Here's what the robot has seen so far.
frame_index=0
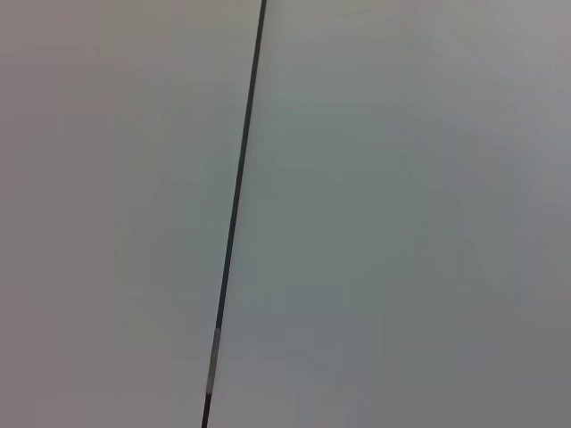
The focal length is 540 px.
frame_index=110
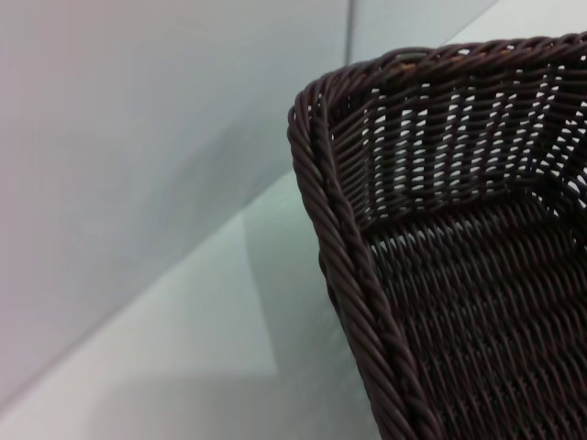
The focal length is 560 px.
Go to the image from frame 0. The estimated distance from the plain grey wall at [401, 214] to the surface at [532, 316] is 12.0cm.
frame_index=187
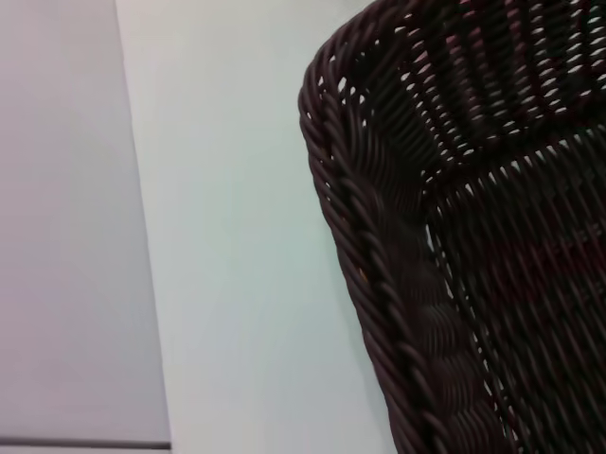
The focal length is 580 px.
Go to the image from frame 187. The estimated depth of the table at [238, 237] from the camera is 41.3cm.
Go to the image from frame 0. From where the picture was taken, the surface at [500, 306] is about 40.3cm away.
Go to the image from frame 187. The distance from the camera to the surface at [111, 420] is 32.1cm.
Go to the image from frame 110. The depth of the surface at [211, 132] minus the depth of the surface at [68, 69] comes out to 9.0cm.
